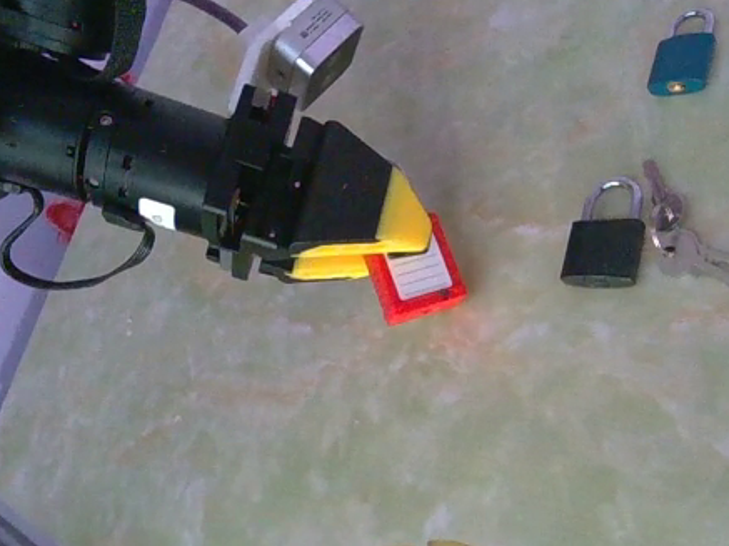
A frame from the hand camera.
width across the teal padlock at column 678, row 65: 2.6 cm
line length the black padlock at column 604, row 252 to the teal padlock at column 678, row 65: 9.3 cm
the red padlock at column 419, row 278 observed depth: 31.2 cm
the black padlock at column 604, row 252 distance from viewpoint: 27.7 cm
